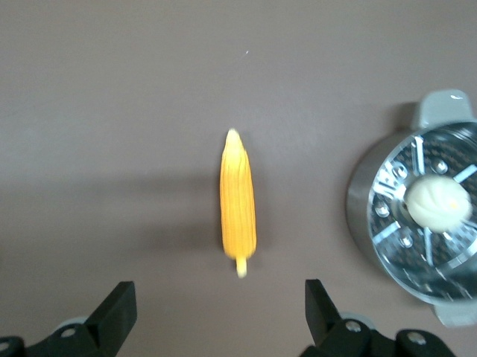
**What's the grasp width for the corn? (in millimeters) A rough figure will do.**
About 46 millimeters.

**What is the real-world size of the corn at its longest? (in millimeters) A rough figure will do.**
About 214 millimeters.

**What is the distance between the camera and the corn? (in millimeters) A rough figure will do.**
About 393 millimeters.

